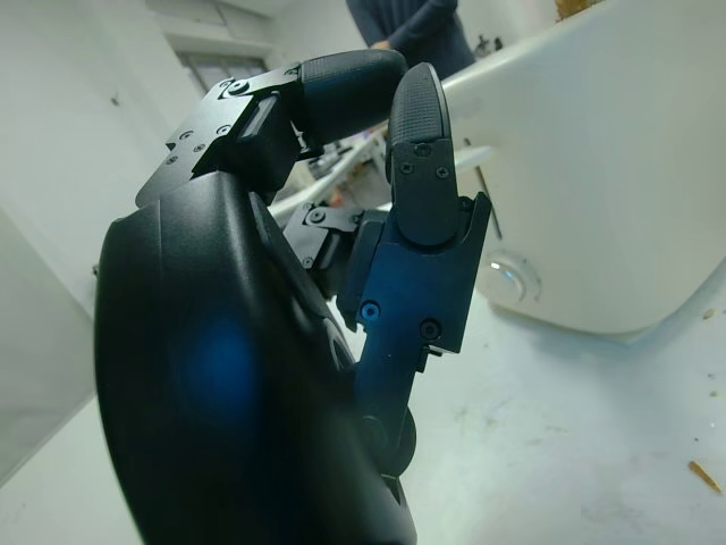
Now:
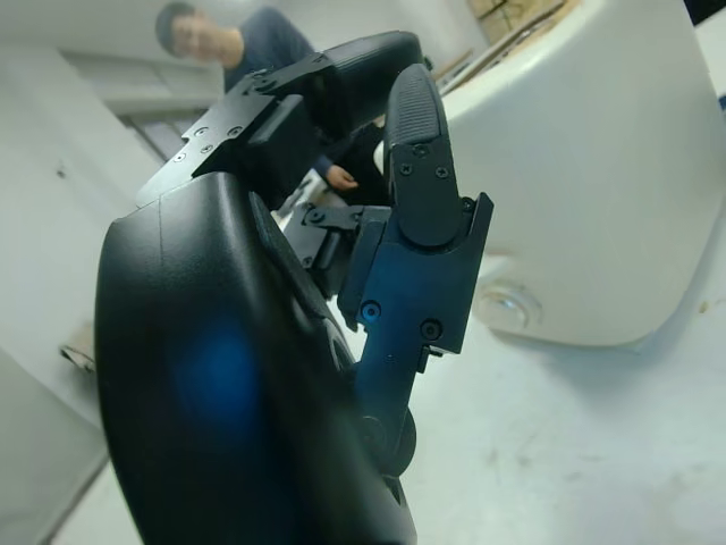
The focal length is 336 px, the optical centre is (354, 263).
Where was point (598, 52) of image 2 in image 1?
[643, 22]
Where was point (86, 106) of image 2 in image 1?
[148, 38]
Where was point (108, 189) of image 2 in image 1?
[157, 124]
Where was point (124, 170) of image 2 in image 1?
[174, 108]
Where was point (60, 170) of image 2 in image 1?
[114, 98]
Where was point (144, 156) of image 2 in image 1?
[195, 97]
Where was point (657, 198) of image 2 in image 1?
[681, 189]
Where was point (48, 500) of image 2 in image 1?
[63, 400]
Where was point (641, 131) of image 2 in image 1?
[677, 115]
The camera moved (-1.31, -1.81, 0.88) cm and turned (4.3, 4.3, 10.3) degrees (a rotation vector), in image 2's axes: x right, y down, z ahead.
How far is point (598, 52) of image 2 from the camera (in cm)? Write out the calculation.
In image 1: (643, 22)
Lens distortion: too large to triangulate
Depth by eye ~ 13.8 cm
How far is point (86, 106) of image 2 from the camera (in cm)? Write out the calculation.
In image 1: (148, 38)
Lens distortion: small
Without the rotation = (148, 38) rotated by (-4.3, -4.3, -10.3) degrees = (86, 104)
Disparity in y = 104 - 106 = -2 px, too small to triangulate
Depth by eye ~ 247.9 cm
